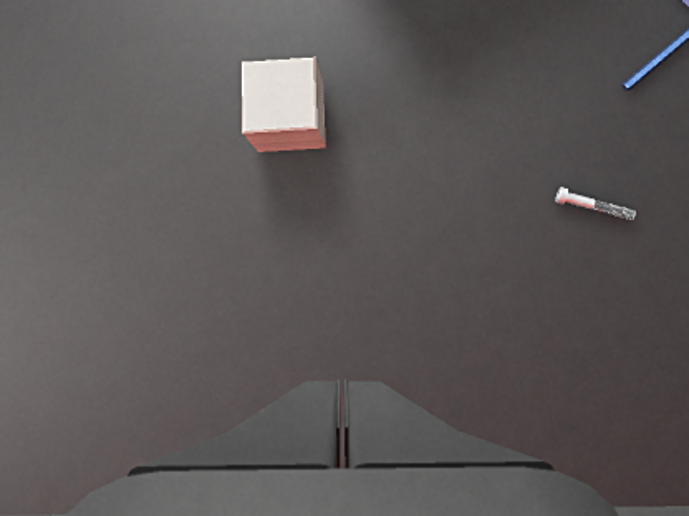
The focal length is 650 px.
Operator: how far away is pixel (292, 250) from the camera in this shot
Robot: Looking through the camera, pixel (292, 250) is about 37.9cm away.
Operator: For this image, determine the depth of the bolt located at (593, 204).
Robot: The image puts the bolt located at (593, 204) at a depth of 35.9cm.
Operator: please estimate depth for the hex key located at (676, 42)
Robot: The hex key located at (676, 42) sits 36.7cm from the camera.
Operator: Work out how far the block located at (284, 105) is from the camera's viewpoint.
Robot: The camera depth at the block located at (284, 105) is 34.7cm.
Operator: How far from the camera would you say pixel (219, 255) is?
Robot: Seen from the camera, pixel (219, 255) lies at a depth of 38.3cm.
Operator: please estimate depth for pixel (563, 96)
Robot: The image puts pixel (563, 96) at a depth of 37.5cm.
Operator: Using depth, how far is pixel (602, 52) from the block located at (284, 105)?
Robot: Pixel (602, 52) and the block located at (284, 105) sit about 19.1cm from each other.
